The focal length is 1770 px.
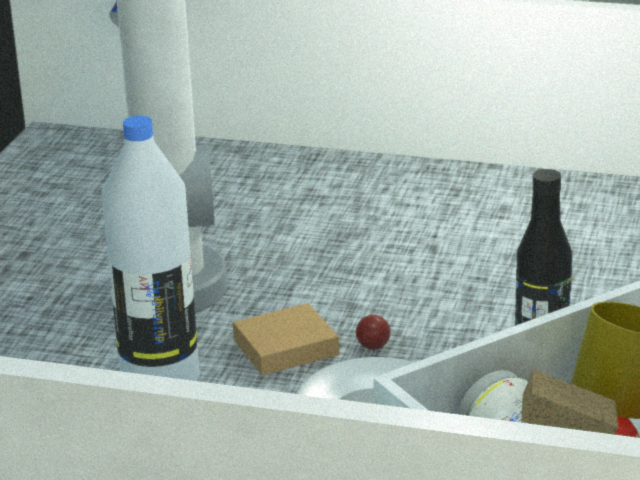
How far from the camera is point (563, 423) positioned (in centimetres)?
165.4

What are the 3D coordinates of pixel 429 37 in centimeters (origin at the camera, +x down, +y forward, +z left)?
(-27.0, 236.2, -14.6)

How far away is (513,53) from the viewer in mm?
2339

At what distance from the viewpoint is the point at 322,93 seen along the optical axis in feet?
8.021

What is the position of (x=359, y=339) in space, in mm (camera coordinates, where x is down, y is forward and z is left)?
(112, 1995, -44)

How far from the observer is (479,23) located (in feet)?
7.653

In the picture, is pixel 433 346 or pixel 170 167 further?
pixel 433 346

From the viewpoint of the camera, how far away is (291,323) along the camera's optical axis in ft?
6.614

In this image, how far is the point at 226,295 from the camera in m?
2.128

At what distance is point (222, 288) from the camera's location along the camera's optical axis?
83.26 inches

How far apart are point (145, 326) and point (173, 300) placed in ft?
0.137

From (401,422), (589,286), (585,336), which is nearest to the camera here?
(401,422)

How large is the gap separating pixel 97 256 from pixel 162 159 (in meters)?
0.415

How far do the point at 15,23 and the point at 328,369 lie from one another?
0.864m

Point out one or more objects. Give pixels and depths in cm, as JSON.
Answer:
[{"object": "bottle", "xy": [543, 254], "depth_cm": 188.3}, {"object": "mug", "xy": [612, 356], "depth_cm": 173.4}]

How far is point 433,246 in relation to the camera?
7.282ft

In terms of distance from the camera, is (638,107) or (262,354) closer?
(262,354)

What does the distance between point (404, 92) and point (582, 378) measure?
745 mm
